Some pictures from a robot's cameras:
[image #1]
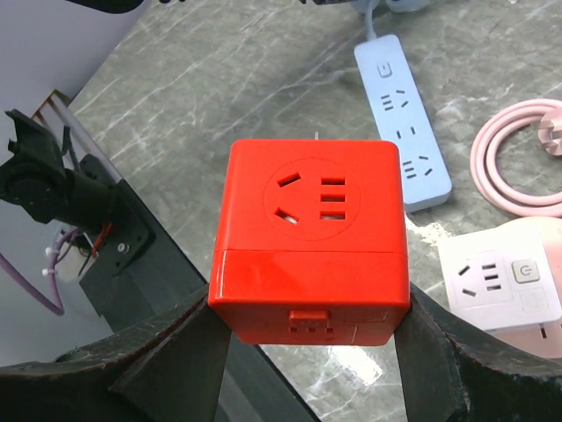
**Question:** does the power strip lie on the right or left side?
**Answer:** right

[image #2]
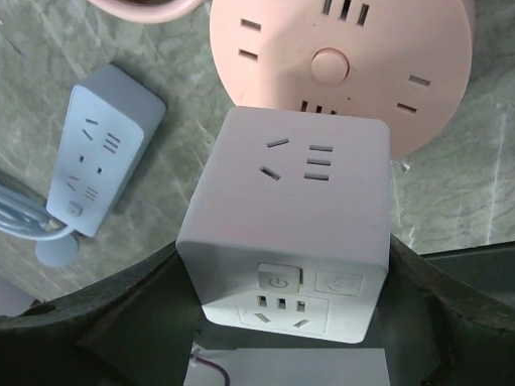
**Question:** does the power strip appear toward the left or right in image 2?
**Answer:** left

